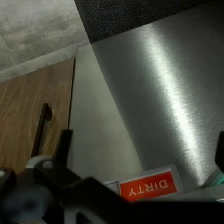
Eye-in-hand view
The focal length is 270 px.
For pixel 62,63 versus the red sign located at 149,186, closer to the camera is the red sign located at 149,186.
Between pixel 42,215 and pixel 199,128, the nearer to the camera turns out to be pixel 42,215.
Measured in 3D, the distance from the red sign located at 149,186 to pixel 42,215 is 283 mm.
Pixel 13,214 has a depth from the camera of 107 mm.
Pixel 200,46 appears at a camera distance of 648 mm.
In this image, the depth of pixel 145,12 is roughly 902 mm.
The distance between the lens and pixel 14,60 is 999 mm.
